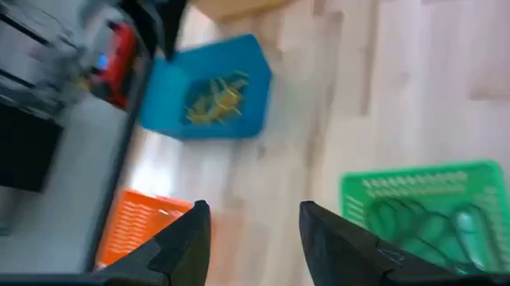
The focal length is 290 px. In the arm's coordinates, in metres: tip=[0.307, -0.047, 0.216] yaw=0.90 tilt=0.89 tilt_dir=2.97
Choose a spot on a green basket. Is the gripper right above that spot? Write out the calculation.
Green basket: pixel (432, 208)
Going straight down, the gripper lands at: (356, 258)
Error right in the picture ≈ 0.074 m
Error up in the picture ≈ 0.040 m
Picture right, in the arm's axes = (cos(yaw), sin(yaw)) = (cos(0.90), sin(0.90)) = (0.622, 0.783)
Picture up, in the arm's axes = (-sin(yaw), cos(yaw)) = (-0.783, 0.622)
Move = error right · picture right + error up · picture up = 0.074 · (0.622, 0.783) + 0.040 · (-0.783, 0.622) = (0.015, 0.083) m
New position = tip + move = (0.307, -0.047) + (0.015, 0.083) = (0.322, 0.036) m
Distance to move = √(0.015² + 0.083²) = 0.084 m
Lined up (within 0.02 m)? 0.084 ≥ 0.02, so no
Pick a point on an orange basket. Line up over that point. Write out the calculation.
Orange basket: pixel (143, 214)
Going straight down, the gripper lands at: (356, 258)
Error right in the picture ≈ -0.295 m
Error up in the picture ≈ 0.076 m
Picture right, in the arm's axes = (cos(yaw), sin(yaw)) = (cos(0.90), sin(0.90)) = (0.622, 0.783)
Picture up, in the arm's axes = (-sin(yaw), cos(yaw)) = (-0.783, 0.622)
Move = error right · picture right + error up · picture up = -0.295 · (0.622, 0.783) + 0.076 · (-0.783, 0.622) = (-0.243, -0.184) m
New position = tip + move = (0.307, -0.047) + (-0.243, -0.184) = (0.064, -0.231) m
Distance to move = √((-0.243)² + (-0.184)²) = 0.305 m
Lined up to begin with (within 0.02 m)? 0.305 ≥ 0.02, so no
